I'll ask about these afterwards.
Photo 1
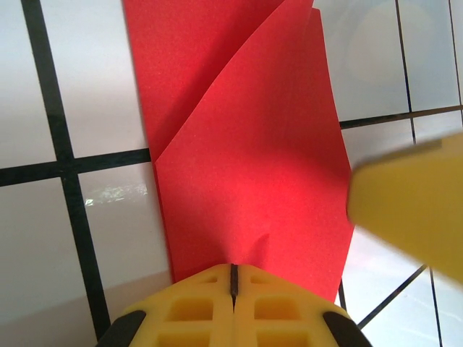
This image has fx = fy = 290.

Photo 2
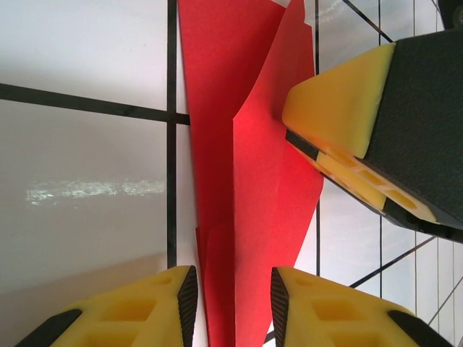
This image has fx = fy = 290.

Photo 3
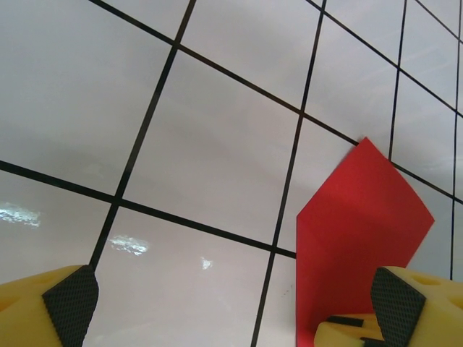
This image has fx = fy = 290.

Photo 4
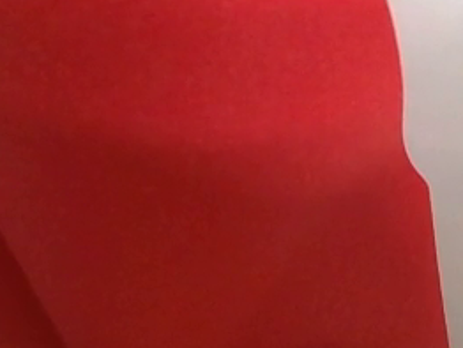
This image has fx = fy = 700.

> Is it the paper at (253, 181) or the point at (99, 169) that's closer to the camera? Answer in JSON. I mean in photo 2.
{"answer": "point at (99, 169)"}
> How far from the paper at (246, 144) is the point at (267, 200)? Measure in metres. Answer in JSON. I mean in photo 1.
{"answer_m": 0.022}
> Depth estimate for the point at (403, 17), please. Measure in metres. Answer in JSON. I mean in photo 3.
{"answer_m": 0.293}
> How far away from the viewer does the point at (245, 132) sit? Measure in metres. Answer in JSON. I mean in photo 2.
{"answer_m": 0.114}
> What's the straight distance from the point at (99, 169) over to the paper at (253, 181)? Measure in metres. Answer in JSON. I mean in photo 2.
{"answer_m": 0.059}
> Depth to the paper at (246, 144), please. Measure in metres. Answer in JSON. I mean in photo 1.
{"answer_m": 0.103}
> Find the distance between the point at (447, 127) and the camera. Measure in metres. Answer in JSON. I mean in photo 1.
{"answer_m": 0.223}
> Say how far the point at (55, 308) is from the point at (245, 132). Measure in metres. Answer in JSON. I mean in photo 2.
{"answer_m": 0.084}
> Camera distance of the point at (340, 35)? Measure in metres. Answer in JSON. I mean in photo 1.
{"answer_m": 0.143}
